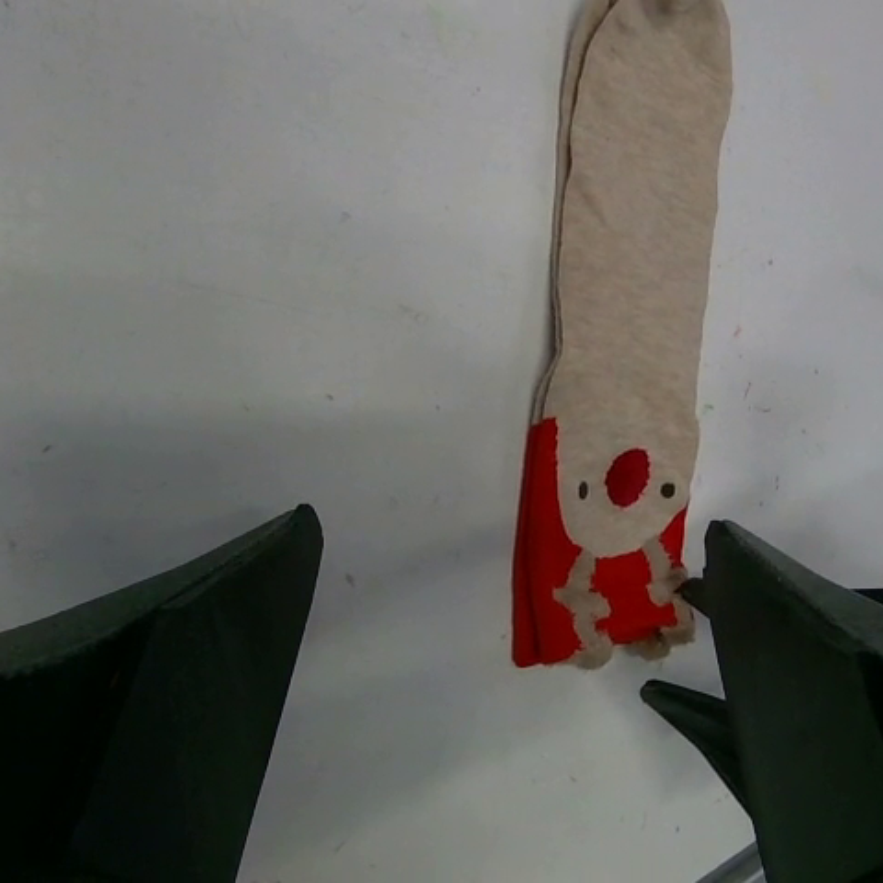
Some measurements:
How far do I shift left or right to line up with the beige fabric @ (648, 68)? 4.2 centimeters right.
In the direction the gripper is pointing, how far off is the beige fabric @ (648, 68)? 18.0 centimeters.
